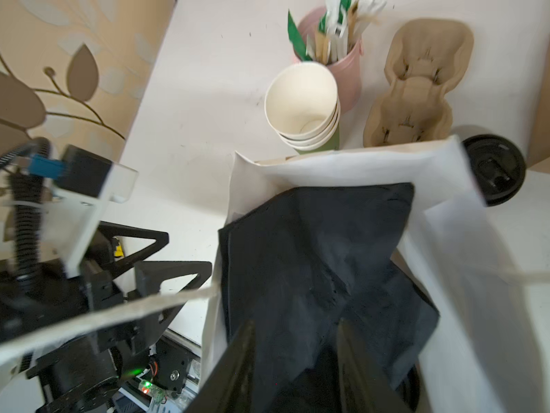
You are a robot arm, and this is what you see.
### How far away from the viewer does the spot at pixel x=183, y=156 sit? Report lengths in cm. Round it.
Somewhere near 51 centimetres.

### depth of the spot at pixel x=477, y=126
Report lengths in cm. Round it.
About 31 centimetres.

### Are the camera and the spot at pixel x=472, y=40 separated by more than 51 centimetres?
no

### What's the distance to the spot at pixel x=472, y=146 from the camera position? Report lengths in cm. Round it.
27 centimetres, roughly.

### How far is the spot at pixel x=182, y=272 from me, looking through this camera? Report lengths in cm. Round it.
About 23 centimetres.

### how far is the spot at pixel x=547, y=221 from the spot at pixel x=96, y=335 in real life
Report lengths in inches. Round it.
Around 20 inches, point to point.

